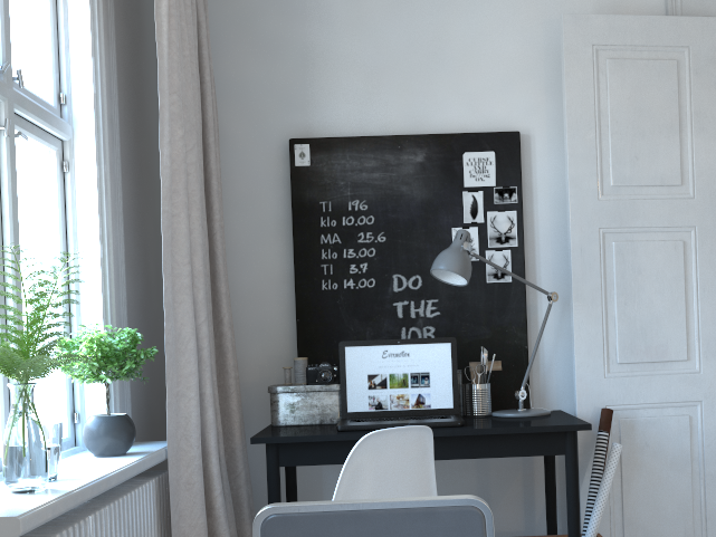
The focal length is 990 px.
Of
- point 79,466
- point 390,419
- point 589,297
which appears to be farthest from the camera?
point 589,297

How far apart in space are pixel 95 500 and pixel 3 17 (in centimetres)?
134

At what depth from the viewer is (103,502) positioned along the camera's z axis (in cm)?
276

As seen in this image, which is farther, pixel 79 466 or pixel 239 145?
pixel 239 145

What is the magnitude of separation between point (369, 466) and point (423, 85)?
1.94m

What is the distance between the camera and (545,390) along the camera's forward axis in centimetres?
408

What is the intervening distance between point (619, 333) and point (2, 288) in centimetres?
235

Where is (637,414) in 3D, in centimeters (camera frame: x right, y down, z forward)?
(113, 59, 393)

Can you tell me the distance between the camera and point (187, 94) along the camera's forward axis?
3.52m

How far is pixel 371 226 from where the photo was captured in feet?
13.4

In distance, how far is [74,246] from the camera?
3274mm

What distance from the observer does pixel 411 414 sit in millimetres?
3712

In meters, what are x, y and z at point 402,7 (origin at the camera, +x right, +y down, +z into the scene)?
(0.19, -1.08, 4.21)

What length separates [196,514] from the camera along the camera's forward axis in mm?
3321

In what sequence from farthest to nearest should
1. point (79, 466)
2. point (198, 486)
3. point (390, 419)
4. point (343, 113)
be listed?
point (343, 113), point (390, 419), point (198, 486), point (79, 466)

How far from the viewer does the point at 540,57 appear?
13.7ft

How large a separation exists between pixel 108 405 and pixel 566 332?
1935 mm

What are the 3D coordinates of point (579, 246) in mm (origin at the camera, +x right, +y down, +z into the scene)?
(888, -91, 3943)

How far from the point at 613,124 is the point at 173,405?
2065 millimetres

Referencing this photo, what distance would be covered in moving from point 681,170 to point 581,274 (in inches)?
24.1

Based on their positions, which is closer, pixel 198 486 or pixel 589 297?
pixel 198 486

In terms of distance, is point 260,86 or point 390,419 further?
point 260,86

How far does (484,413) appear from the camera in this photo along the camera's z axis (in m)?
3.77
